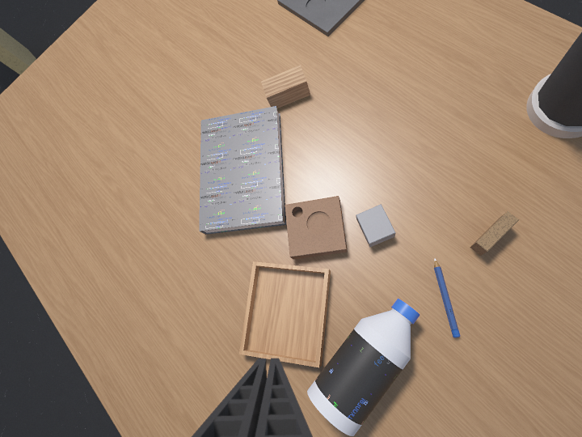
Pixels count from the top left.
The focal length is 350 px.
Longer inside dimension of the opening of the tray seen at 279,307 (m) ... 0.110 m
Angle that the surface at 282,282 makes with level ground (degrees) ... 0°
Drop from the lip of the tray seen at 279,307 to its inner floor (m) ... 0.015 m
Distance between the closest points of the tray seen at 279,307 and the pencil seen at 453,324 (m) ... 0.130 m
